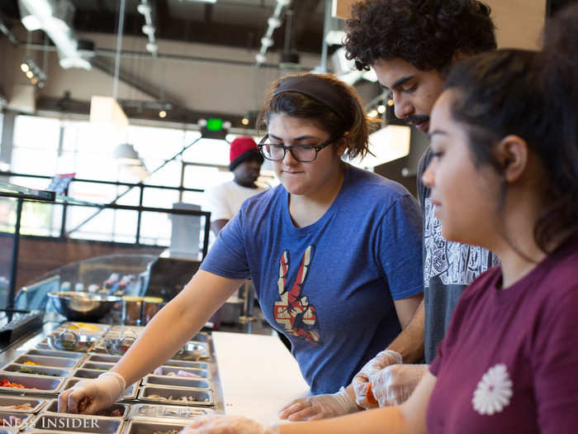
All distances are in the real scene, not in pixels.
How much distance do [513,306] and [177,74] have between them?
13538 mm

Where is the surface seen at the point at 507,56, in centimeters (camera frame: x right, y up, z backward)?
(26, 19, -77)

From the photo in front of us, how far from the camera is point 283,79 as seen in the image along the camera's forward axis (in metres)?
1.70

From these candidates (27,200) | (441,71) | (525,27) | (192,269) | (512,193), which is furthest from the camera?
(192,269)

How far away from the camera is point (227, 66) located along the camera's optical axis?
13797 mm

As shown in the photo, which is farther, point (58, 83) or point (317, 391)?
point (58, 83)

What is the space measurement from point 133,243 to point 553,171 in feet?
10.0

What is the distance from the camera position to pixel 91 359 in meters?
2.19

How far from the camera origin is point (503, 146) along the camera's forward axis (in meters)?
0.72

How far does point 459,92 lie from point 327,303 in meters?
0.88

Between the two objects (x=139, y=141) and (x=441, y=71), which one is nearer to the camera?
(x=441, y=71)

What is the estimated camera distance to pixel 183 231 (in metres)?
3.49

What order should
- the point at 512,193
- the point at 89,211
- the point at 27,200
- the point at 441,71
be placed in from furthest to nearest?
the point at 89,211 → the point at 27,200 → the point at 441,71 → the point at 512,193

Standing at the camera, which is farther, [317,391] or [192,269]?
[192,269]

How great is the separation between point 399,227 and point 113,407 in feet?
2.72

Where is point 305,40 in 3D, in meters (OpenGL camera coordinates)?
(0.31, 3.35, -12.28)

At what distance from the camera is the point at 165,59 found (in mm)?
13562

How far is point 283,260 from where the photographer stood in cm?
166

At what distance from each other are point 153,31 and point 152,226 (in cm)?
310

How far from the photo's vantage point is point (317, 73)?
1.72 meters

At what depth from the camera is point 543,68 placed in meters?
0.73

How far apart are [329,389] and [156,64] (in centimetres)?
1280

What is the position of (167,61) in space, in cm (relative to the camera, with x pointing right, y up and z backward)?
(-255, 325, -1355)
